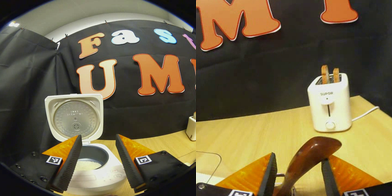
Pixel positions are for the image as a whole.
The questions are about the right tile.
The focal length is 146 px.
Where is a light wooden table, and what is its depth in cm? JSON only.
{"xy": [259, 133], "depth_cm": 50.4}
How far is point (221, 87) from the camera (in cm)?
60.1
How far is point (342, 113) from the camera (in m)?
0.41
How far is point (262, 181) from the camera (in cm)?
8.8
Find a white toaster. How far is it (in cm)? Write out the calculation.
Pixel: (330, 103)
Opposite edges: (309, 105), (349, 101)
Apparent size = sqrt((349 - 309)**2 + (105 - 101)**2) = 40 px
Physical size ~ 11.7 cm
Depth = focal length * physical size / apparent size = 146 * 11.7 / 40 = 42.7 cm
